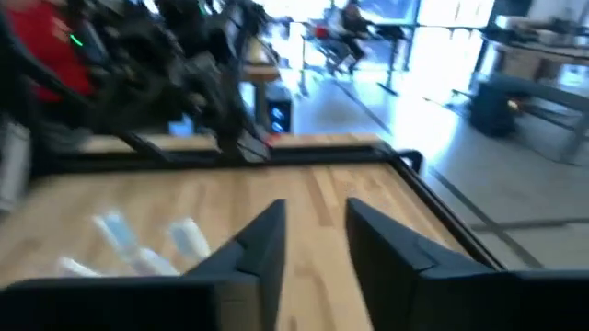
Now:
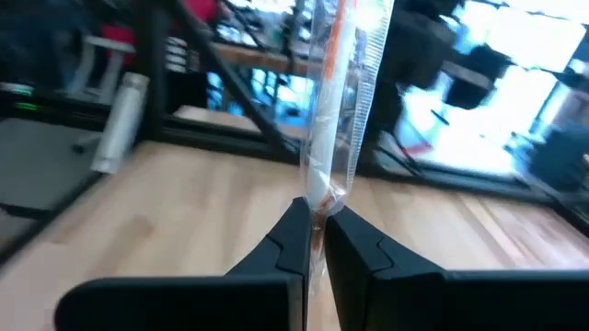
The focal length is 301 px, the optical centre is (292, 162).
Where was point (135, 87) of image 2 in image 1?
[19, 138]
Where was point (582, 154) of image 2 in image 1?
[507, 101]
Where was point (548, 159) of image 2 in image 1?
[481, 110]
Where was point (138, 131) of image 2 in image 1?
[31, 171]
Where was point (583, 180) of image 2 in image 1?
[512, 124]
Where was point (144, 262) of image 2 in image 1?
[26, 266]
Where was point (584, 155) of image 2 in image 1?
[509, 102]
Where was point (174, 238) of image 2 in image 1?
[54, 246]
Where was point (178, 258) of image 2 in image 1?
[54, 259]
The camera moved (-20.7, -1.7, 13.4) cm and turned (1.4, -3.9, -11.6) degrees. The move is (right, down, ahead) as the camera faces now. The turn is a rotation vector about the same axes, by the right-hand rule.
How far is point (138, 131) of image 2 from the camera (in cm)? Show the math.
In image 1: (31, 171)
Lens distortion: small
Corrected for the turn = (31, 171) rotated by (-1.4, 3.9, 11.6) degrees = (68, 130)
Parallax in x = 68 - 138 = -70 px
Pixels from centre = 68 - 292 = -224 px
Depth = (focal length * move right - pixels from centre * move ahead) / parallax = (301 * (-20.7) - (-224) * 13.4) / (-70) = (-6230.7 - (-3001.6)) / (-70) = -3229.1 / (-70) = 46.1 cm
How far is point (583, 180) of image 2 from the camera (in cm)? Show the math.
In image 1: (512, 124)
Lens distortion: small
Corrected for the turn = (512, 124) rotated by (-1.4, 3.9, 11.6) degrees = (547, 179)
Parallax in x = 547 - 583 = -36 px
Pixels from centre = 547 - 292 = 255 px
Depth = (focal length * move right - pixels from centre * move ahead) / parallax = (301 * (-20.7) - 255 * 13.4) / (-36) = (-6230.7 - 3417) / (-36) = -9647.7 / (-36) = 268.0 cm
